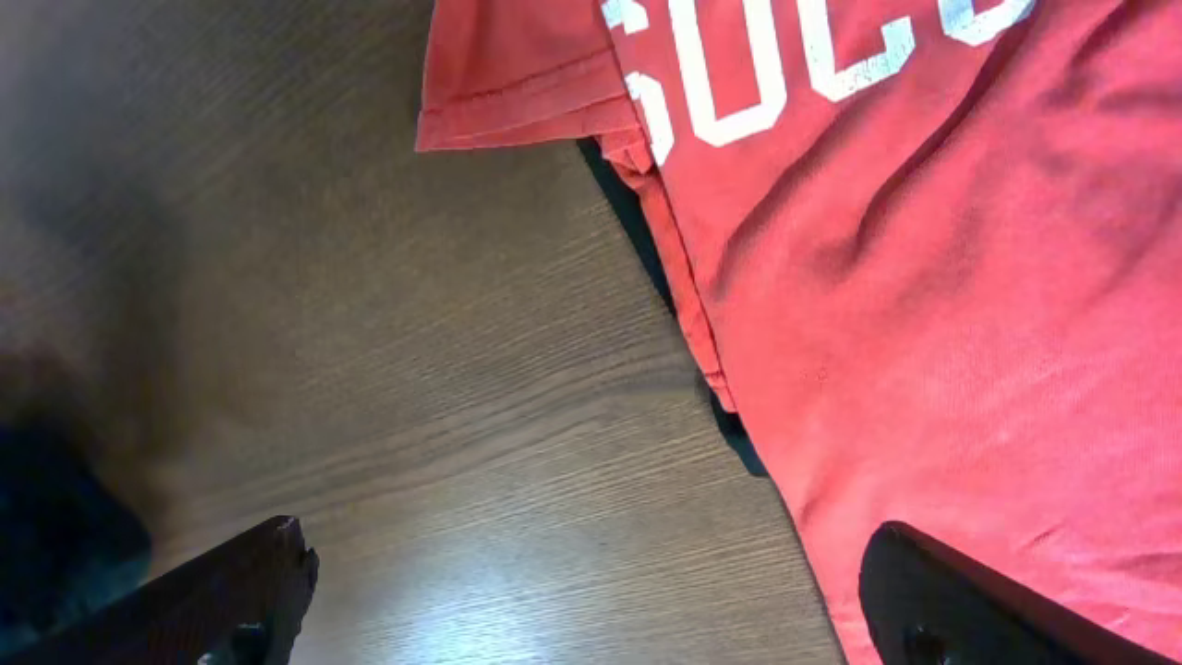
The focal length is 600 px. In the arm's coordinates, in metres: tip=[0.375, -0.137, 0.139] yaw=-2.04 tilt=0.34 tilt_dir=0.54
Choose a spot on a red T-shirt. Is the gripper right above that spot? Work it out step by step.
Red T-shirt: at (896, 159)
Going straight down, the gripper lands at: (690, 347)
Gap right in the picture ~ 0.058 m
Gap up in the picture ~ 0.063 m
Picture right, in the arm's axes = (cos(yaw), sin(yaw)) = (cos(-2.04), sin(-2.04)) = (-0.452, -0.892)
Picture up, in the arm's axes = (-sin(yaw), cos(yaw)) = (0.892, -0.452)
Move = gap right * picture right + gap up * picture up = 0.058 * (-0.452, -0.892) + 0.063 * (0.892, -0.452) = (0.030, -0.080) m
Goal = tip + move = (0.375, -0.137) + (0.030, -0.080) = (0.405, -0.217) m
Distance to move = sqrt(0.030**2 + (-0.080)**2) = 0.085 m
Lined up (within 0.02 m)? 0.085 >= 0.02, so no
